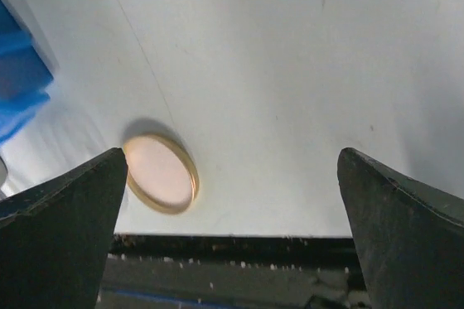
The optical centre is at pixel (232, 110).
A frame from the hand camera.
Question: If the gripper's fingertips are the origin and the axes are the camera's (x right, y down, z forward), what are the gold-rimmed lid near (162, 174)'s coordinates in metres?
Answer: (-0.065, 0.042, 0.186)

